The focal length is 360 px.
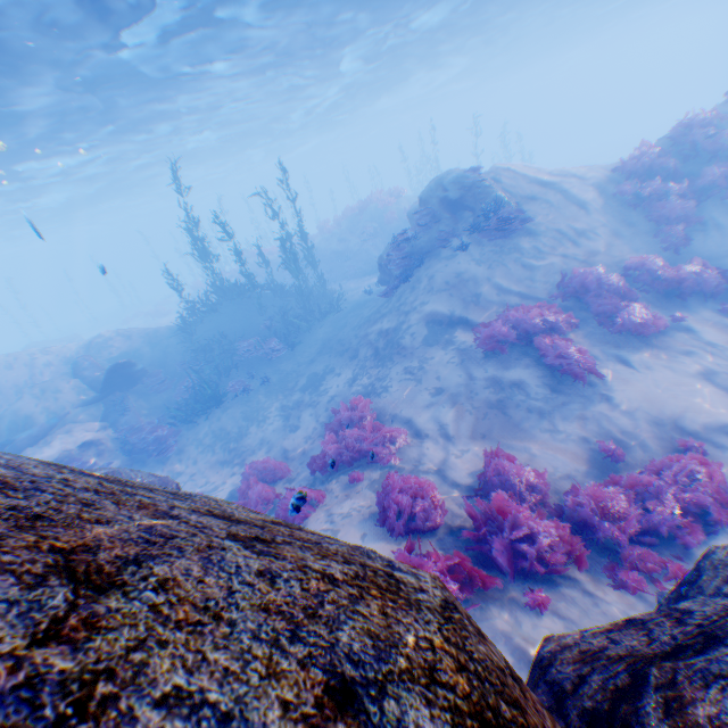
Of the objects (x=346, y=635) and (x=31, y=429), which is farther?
(x=31, y=429)

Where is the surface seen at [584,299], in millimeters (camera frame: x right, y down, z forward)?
(6085, -1777, 10062)

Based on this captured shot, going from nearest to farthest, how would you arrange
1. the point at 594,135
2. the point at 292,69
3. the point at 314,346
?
the point at 314,346
the point at 292,69
the point at 594,135

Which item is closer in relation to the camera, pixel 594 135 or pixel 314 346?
pixel 314 346

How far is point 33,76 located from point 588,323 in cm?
2174

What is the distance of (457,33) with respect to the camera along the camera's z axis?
1042 inches

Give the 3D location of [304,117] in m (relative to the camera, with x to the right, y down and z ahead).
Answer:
(-5.89, -24.29, 35.91)

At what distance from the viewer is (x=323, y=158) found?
261ft

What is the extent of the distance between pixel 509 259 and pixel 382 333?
15.8ft

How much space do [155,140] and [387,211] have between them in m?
18.1

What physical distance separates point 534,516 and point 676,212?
38.4 feet

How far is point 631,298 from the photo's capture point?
32.4 ft

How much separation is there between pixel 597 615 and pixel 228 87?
92.7ft

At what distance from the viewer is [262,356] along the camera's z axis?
17.4 meters

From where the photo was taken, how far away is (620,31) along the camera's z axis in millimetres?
48875

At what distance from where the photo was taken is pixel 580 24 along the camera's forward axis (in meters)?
36.9

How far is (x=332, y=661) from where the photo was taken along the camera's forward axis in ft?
3.29

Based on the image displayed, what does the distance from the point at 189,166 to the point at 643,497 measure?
158 feet

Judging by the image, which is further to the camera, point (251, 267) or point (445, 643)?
point (251, 267)

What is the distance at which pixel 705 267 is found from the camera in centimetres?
1021

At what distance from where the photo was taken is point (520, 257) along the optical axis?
467 inches

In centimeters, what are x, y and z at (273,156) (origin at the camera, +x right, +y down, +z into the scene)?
(-1317, -3023, 5300)

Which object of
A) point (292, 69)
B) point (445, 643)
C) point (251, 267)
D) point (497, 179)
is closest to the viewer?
point (445, 643)
